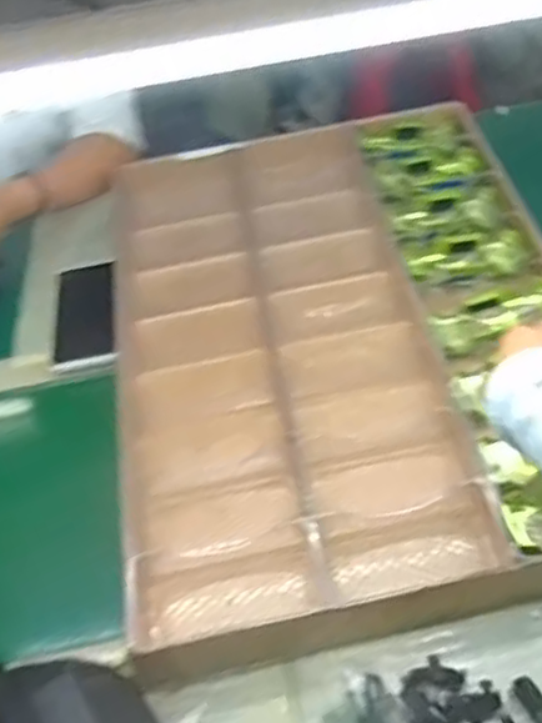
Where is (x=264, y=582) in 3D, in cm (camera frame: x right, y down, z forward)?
(-0.5, 18.7, 72.4)

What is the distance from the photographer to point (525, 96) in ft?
3.644

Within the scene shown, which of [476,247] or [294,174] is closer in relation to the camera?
[476,247]

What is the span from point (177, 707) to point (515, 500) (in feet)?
1.026

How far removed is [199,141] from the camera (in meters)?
1.163

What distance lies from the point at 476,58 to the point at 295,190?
1.044ft

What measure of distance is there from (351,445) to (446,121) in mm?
482

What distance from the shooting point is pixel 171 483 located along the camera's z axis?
773 millimetres

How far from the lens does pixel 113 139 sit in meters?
1.124

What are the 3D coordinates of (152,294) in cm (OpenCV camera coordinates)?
(-12.9, -7.5, 93.4)

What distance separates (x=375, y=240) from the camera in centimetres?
96.9

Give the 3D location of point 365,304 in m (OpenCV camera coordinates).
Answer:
(0.105, -0.064, 0.934)

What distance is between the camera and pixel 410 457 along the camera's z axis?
761mm

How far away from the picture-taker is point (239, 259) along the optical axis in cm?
96.2

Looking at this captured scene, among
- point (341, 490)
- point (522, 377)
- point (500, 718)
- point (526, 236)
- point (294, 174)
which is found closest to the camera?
point (522, 377)

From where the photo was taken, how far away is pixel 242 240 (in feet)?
3.232

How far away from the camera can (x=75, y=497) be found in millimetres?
1090

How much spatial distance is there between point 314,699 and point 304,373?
1.039 feet

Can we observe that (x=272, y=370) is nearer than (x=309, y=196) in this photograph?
Yes

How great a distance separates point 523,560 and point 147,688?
0.999ft

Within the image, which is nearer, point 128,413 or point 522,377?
point 522,377

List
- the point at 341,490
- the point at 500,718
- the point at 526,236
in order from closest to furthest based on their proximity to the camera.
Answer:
the point at 500,718
the point at 341,490
the point at 526,236

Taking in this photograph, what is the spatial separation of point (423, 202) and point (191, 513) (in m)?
0.447
